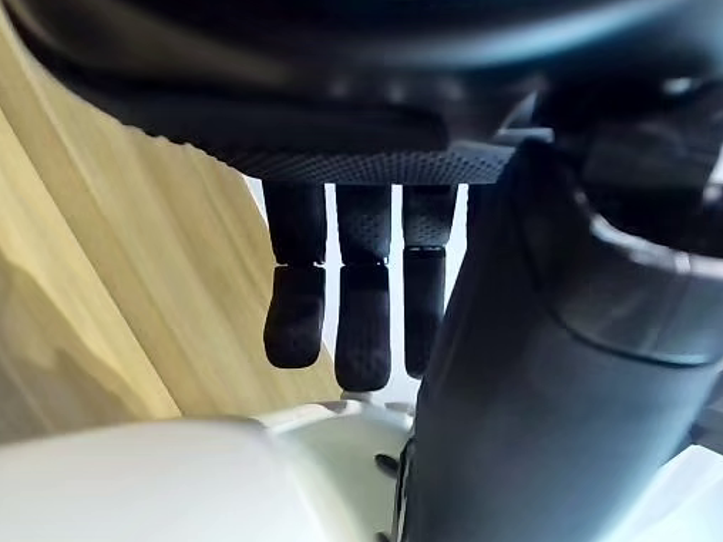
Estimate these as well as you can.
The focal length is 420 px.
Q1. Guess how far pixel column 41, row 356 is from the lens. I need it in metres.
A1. About 0.134 m.

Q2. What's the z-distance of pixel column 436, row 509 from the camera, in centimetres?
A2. About 6.1 cm.

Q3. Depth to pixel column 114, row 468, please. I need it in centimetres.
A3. About 9.4 cm.

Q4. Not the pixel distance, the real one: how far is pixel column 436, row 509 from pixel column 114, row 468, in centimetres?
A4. About 7.1 cm.

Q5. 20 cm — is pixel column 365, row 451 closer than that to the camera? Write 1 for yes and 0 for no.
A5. 1

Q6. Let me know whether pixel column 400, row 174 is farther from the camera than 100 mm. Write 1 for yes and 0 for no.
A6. 0

